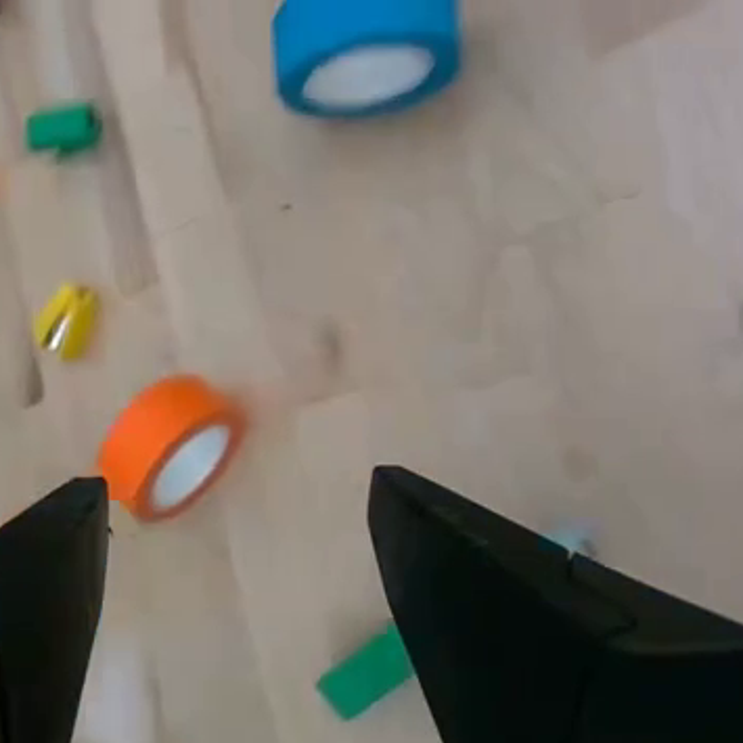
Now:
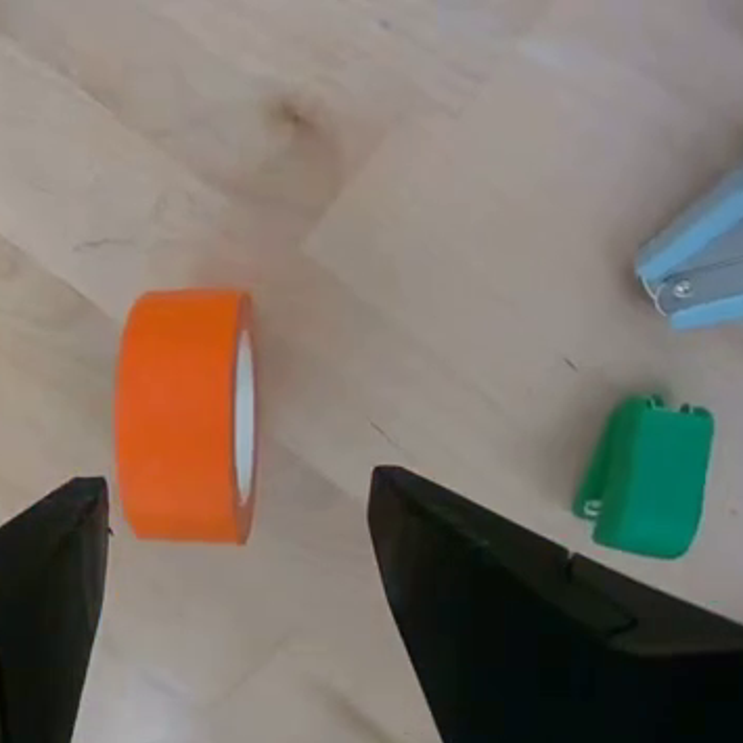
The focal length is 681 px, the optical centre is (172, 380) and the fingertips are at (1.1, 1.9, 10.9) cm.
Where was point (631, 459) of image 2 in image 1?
[353, 669]
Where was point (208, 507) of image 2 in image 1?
[129, 490]
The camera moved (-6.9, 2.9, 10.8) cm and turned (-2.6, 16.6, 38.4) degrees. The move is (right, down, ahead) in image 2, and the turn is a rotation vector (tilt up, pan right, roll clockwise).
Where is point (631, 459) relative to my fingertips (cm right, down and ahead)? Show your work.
Same point in image 1: (353, 669)
Lens distortion: small
Without the rotation = (353, 669) rotated by (2.6, -16.6, -38.4) degrees = (283, 518)
Shift in x = 283 − 631 = -348 px
Pixels from centre = 283 − 172 = 111 px
Depth = (focal length × move right − pixels from centre × move ahead) ÷ shift = (681 × (-6.9) − 111 × 10.8) ÷ (-348) = (-4698.9 − 1198.8) ÷ (-348) = -5897.7 ÷ (-348) = 16.9 cm
Right of the camera = (x − centre x) × depth ÷ focal length = (631 − 172) × 16.9 ÷ 681 = 11.4 cm
Down from the camera = (y − centre y) × depth ÷ focal length = (459 − 380) × 16.9 ÷ 681 = 2.0 cm
Offset = (right, down, depth) − fingertips = (11.4, 2.0, 16.9) − (1.1, 1.9, 10.9) = (10.3, 0.1, 6.0) cm
If I closed now, would that point be between the fingertips? no
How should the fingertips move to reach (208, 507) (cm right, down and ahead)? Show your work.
Same point in image 1: (129, 490)
Lens distortion: small
Without the rotation = (129, 490) rotated by (2.6, -16.6, -38.4) degrees = (11, 533)
Shift in x = 11 − 208 = -197 px
Pixels from centre = 11 − 172 = -161 px
Depth = (focal length × move right − pixels from centre × move ahead) ÷ shift = (681 × (-6.9) − (-161) × 10.8) ÷ (-197) = (-4698.9 − (-1738.8)) ÷ (-197) = -2960.1 ÷ (-197) = 15.0 cm
Right of the camera = (x − centre x) × depth ÷ focal length = (208 − 172) × 15.0 ÷ 681 = 0.8 cm
Down from the camera = (y − centre y) × depth ÷ focal length = (507 − 380) × 15.0 ÷ 681 = 2.8 cm
Offset = (right, down, depth) − fingertips = (0.8, 2.8, 15.0) − (1.1, 1.9, 10.9) = (-0.3, 0.9, 4.1) cm
If I closed now, would that point be between the fingertips? no
